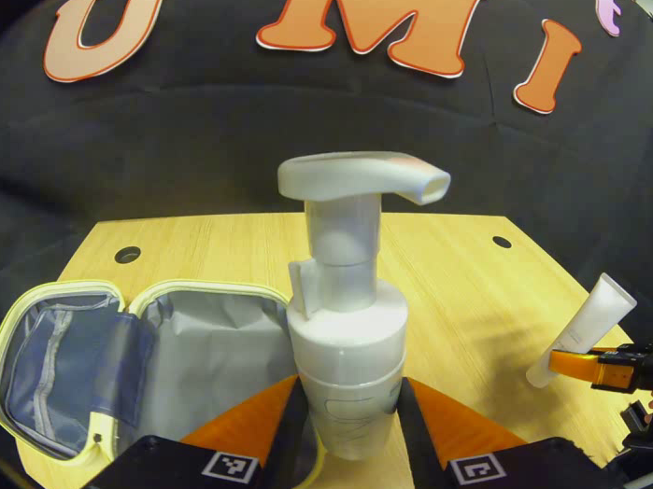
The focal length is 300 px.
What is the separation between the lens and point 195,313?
38.4 cm

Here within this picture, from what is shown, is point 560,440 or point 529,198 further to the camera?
point 529,198

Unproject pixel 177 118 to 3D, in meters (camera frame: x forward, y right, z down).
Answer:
(0.445, -0.271, -0.257)

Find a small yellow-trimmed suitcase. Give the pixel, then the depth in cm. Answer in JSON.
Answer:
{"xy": [131, 367], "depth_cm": 27.1}

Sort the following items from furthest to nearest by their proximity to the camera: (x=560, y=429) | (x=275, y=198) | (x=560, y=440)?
1. (x=275, y=198)
2. (x=560, y=429)
3. (x=560, y=440)

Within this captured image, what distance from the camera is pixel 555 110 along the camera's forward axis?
1.724 feet

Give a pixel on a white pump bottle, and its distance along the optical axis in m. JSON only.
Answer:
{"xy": [348, 328], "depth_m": 0.097}

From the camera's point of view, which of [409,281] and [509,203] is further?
[509,203]

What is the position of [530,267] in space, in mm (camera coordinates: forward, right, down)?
(607, 496, 57)

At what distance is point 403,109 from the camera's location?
506 mm

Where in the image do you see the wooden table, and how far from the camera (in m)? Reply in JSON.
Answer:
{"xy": [466, 293], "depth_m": 0.511}

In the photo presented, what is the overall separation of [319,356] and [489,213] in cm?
84.6

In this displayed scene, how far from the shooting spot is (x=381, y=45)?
1.289 feet

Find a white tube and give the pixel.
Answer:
[582,328]

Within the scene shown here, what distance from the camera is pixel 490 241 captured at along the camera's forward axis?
0.69m

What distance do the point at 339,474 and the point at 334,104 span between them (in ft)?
2.02

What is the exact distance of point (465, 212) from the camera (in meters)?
0.76

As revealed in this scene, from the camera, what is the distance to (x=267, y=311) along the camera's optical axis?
394mm

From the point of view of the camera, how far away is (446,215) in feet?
2.50

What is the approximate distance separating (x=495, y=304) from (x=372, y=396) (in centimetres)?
48.9

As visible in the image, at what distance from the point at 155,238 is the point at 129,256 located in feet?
0.25
